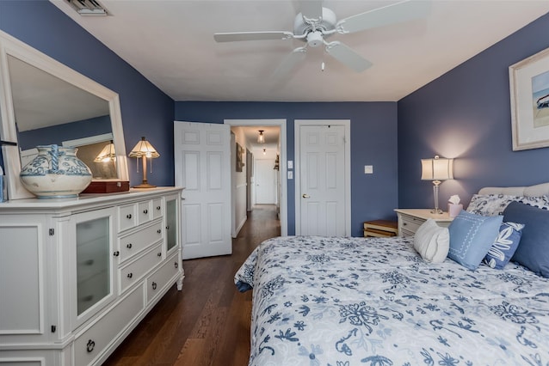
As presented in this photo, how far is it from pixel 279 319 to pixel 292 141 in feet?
10.5

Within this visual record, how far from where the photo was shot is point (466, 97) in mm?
2579

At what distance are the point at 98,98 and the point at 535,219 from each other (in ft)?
10.4

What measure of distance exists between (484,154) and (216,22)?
105 inches

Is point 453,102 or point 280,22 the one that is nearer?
point 280,22

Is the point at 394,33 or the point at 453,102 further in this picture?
the point at 453,102

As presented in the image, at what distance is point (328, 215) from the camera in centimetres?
395

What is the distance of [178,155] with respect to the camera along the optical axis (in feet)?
11.8

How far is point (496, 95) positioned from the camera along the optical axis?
2243 mm

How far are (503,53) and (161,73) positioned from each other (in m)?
3.33

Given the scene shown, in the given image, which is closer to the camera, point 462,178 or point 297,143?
point 462,178

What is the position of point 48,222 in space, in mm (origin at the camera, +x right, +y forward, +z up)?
(-1054, 1165, -187)

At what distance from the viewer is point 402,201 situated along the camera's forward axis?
3829 mm

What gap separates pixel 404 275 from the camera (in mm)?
1290

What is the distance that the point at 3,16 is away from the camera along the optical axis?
4.60 feet

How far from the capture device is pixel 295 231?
392 centimetres

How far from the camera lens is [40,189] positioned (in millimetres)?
1328

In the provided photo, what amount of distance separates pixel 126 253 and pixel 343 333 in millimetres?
1520

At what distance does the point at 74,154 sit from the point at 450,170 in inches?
129

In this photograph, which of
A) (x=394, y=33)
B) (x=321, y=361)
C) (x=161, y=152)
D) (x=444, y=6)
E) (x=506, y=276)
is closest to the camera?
(x=321, y=361)

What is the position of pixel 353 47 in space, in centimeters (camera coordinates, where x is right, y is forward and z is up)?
(72, 228, 124)

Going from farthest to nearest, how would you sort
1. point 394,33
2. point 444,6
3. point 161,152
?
point 161,152, point 394,33, point 444,6

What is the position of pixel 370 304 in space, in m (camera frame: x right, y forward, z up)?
(0.39, 1.01, -0.49)
